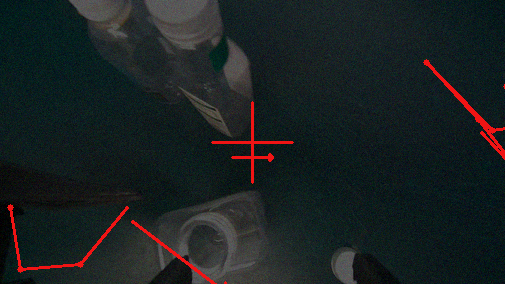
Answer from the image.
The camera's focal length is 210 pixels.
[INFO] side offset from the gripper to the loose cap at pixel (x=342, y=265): 3.8 inches right
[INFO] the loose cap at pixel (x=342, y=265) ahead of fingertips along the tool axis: 4.9 inches
